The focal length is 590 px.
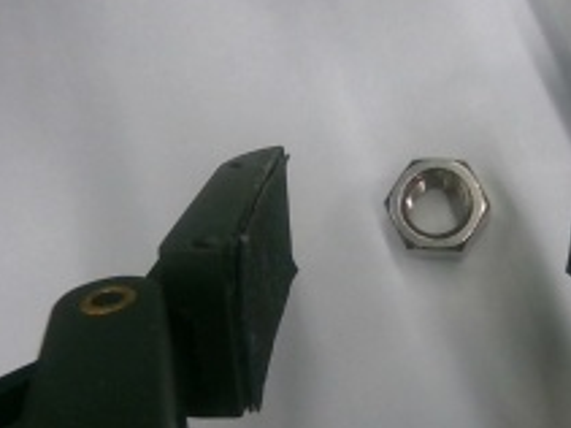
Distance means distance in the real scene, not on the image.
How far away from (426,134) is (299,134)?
0.104 feet

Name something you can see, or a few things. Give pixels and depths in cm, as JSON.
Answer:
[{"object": "steel hex nut", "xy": [437, 207], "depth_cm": 13.2}]

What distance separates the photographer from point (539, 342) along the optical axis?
0.398 feet

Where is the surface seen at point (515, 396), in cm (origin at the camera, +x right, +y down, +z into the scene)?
(4.9, 4.0, 12.0)

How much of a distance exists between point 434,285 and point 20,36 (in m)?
0.135

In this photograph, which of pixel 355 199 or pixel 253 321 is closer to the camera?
pixel 253 321

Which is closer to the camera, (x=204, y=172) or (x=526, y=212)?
(x=526, y=212)

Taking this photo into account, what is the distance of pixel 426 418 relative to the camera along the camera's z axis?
125 mm

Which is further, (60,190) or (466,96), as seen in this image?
(60,190)

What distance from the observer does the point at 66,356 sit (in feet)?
0.226

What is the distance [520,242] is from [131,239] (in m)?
0.095

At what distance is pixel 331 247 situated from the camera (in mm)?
140

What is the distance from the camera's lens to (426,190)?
13.2 centimetres

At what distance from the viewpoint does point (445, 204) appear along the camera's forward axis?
0.131m

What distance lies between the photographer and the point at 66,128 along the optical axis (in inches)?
6.65

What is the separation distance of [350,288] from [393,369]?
21mm

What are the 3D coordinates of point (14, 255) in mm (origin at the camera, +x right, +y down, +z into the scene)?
(-68, 11, 165)

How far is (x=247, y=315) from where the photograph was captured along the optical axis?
8.1 cm
